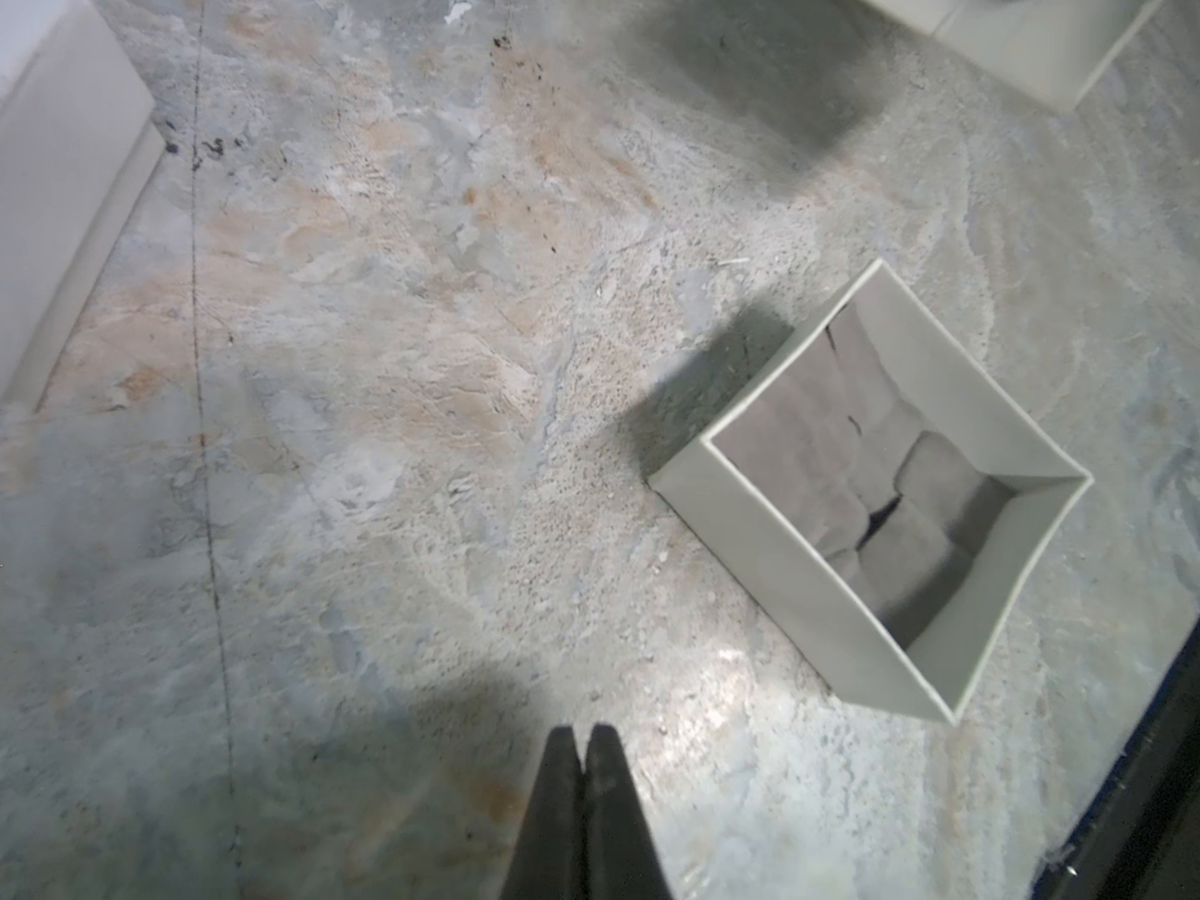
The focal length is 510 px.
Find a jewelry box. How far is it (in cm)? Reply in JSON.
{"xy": [791, 571], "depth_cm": 11.3}
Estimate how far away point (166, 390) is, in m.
0.116
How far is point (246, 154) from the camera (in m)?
0.135
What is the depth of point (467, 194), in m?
0.146
